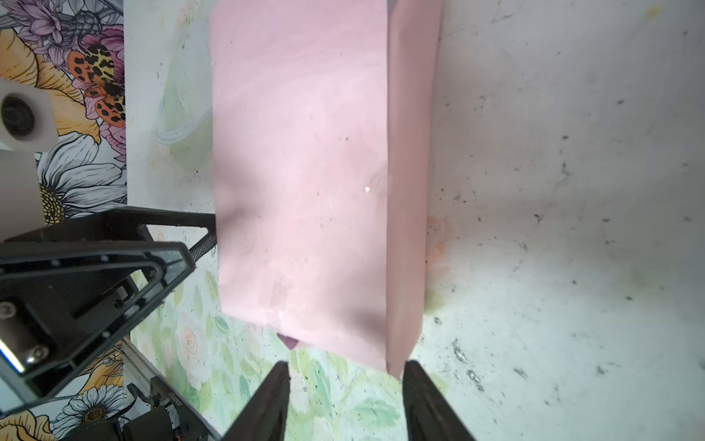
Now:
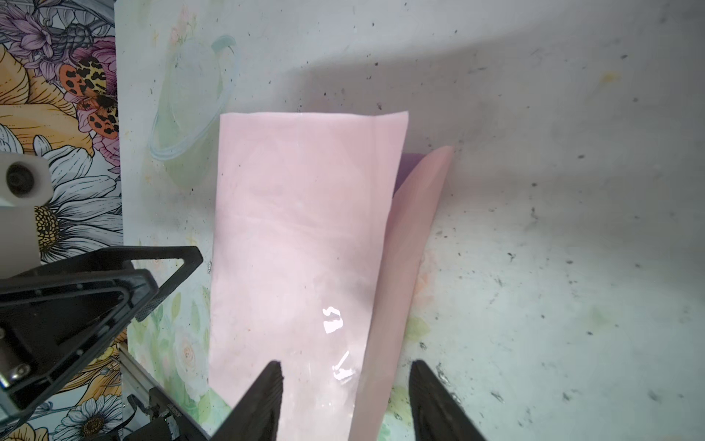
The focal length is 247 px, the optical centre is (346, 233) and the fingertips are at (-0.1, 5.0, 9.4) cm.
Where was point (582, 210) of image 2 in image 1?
[621, 160]
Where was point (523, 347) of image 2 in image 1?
[551, 317]
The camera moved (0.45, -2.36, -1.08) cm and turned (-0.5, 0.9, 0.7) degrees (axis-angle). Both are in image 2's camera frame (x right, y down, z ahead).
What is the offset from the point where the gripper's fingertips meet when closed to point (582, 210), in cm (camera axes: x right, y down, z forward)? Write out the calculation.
In image 1: (621, 160)
Lens distortion: small
Without the rotation = (621, 160) rotated by (0.5, -0.9, -0.7) degrees = (612, 156)
Disparity in y = 156 - 210 = -54 px
Pixels from centre = 156 - 233 = -77 px
Depth = (focal length * move down - pixels from centre * move ahead) / disparity = (247 * (-2.36) - (-77) * (-1.08)) / (-54) = (-582.92 - 83.16) / (-54) = -666.08 / (-54) = 12.3 cm
Right of the camera = (x - centre x) * depth / focal length = (582 - 346) * 12.3 / 247 = 11.8 cm
Down from the camera = (y - centre y) * depth / focal length = (210 - 233) * 12.3 / 247 = -1.1 cm
From the fingertips = (right, down, depth) - fingertips = (11.8, -1.1, 12.3) - (-0.1, 5.0, 9.4) = (11.9, -6.1, 2.9) cm
Is that point where the fingertips would close? no
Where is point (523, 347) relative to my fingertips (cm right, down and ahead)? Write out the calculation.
In image 1: (551, 317)
Lens distortion: small
Without the rotation = (551, 317) rotated by (0.5, -0.9, -0.7) degrees = (545, 311)
Disparity in y = 311 - 347 = -36 px
Pixels from centre = 311 - 233 = 78 px
Depth = (focal length * move down - pixels from centre * move ahead) / disparity = (247 * (-2.36) - 78 * (-1.08)) / (-36) = (-582.92 - (-84.24)) / (-36) = -498.68 / (-36) = 13.9 cm
Right of the camera: about 10.0 cm
Down from the camera: about 6.0 cm
From the fingertips = (right, down, depth) - fingertips = (10.0, 6.0, 13.9) - (-0.1, 5.0, 9.4) = (10.1, 1.0, 4.5) cm
Is that point where the fingertips would close? no
